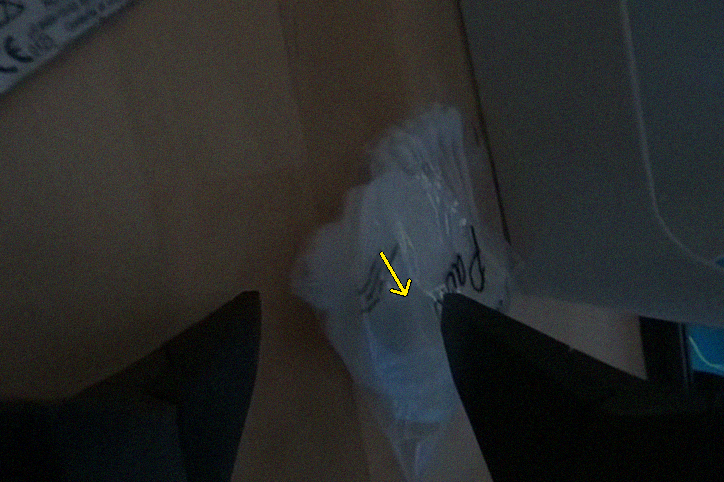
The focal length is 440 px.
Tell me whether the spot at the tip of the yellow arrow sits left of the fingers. no
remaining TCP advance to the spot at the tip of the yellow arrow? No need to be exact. Around 2 cm to go.
